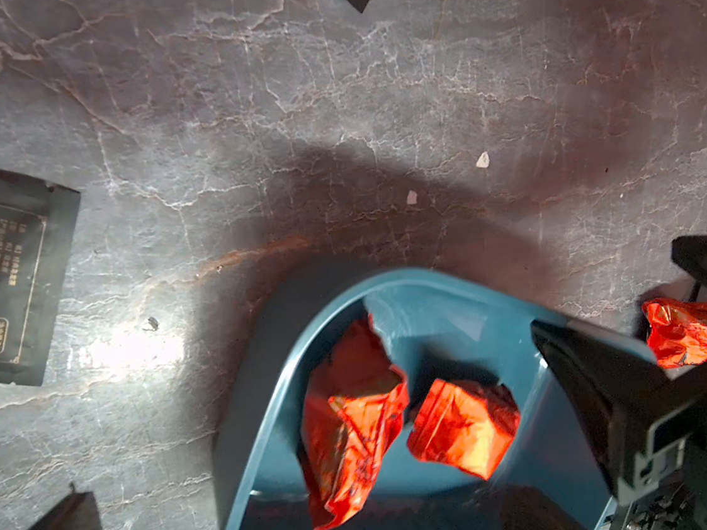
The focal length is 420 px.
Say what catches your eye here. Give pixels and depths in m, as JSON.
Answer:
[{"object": "box", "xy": [245, 450], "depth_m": 0.151}]

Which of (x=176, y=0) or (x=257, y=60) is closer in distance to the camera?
(x=176, y=0)

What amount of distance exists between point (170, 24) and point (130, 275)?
0.095 metres

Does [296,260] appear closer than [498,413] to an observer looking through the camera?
Yes

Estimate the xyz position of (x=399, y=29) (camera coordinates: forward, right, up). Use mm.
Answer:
(203, 20, 102)

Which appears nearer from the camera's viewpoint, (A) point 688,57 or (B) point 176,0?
(B) point 176,0

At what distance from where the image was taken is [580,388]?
216 mm

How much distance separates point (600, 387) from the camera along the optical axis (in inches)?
7.82

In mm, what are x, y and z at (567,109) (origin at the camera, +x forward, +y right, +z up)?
(267, 123, 85)

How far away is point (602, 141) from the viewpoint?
11.38 inches

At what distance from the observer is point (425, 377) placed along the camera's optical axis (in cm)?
25.5

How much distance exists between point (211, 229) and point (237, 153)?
33 mm

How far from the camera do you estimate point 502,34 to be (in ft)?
0.757

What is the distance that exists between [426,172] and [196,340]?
142 mm

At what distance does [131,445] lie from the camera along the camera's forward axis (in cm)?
19.0

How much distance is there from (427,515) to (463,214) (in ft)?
0.591

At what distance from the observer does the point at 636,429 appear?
0.179 m

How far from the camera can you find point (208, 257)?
7.32 inches
